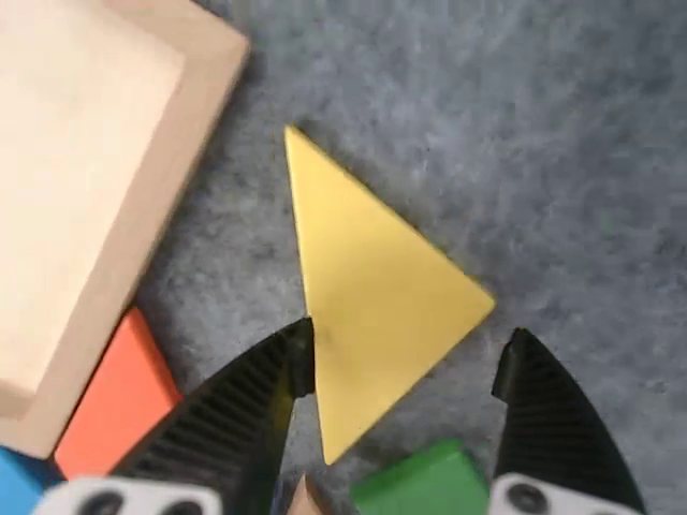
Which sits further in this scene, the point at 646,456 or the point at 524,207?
the point at 646,456

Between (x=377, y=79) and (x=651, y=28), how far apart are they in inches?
2.67

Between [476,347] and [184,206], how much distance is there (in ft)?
0.302

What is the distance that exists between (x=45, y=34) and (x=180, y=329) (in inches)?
3.11

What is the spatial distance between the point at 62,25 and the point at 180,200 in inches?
1.81

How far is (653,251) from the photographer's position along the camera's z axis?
13.9 centimetres

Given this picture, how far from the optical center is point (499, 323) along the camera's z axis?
0.143 metres

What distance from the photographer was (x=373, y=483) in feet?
0.515

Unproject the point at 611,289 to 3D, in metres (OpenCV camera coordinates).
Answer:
(0.079, 0.011, 0.142)

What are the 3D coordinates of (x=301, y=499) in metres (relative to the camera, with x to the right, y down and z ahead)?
(-0.012, 0.078, 0.155)

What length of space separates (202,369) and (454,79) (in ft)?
0.342

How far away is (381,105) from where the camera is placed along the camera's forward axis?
121 mm

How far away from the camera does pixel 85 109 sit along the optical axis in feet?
0.380

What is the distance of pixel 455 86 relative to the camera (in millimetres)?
120

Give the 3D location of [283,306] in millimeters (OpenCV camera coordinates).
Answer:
(-15, 15, 137)

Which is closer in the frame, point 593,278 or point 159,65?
point 159,65

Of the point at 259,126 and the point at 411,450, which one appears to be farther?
the point at 411,450

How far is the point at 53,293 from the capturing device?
0.130m

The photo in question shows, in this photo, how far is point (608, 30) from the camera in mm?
118

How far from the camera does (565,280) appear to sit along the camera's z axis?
0.140m

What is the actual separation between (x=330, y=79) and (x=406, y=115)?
2.1 cm
